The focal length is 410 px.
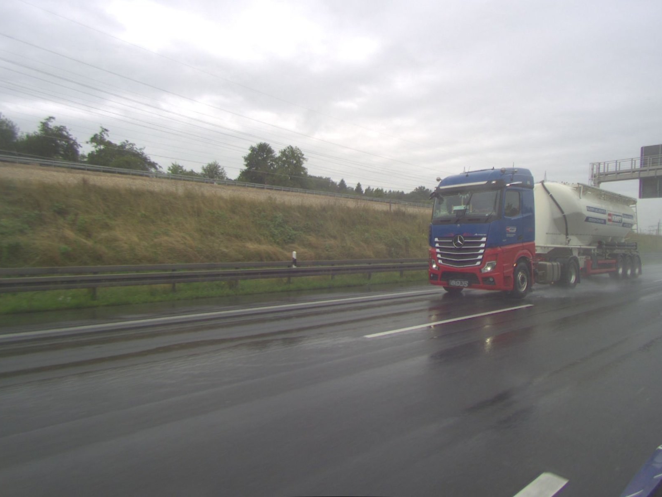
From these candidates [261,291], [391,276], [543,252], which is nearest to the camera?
[261,291]

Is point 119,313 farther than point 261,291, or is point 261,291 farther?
point 261,291

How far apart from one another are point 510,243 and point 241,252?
10.2m

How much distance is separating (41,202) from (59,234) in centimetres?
274

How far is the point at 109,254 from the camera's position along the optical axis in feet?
45.3

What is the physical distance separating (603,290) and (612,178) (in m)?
32.9

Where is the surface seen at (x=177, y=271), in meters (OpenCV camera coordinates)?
(-5.31, 0.78, 14.37)

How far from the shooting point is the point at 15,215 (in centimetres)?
1430

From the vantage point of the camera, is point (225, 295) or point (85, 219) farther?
point (85, 219)

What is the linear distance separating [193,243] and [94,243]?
133 inches

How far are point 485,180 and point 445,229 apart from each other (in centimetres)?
179

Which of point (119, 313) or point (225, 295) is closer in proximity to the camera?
point (119, 313)

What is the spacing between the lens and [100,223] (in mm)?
15419

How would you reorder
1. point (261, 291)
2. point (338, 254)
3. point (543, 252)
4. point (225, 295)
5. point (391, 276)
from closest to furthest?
point (225, 295) → point (261, 291) → point (543, 252) → point (391, 276) → point (338, 254)

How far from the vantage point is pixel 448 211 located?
12.5 meters

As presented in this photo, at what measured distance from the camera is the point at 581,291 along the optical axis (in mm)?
12633

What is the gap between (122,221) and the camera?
1599 cm

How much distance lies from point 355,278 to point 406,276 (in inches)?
119

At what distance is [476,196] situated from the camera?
13247 millimetres

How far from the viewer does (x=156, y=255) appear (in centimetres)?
1440

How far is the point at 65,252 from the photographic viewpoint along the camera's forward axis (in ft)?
43.5

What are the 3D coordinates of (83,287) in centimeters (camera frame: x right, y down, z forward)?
(-641, 97, 1082)

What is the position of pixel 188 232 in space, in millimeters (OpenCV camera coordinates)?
(-5706, -596, 16616)
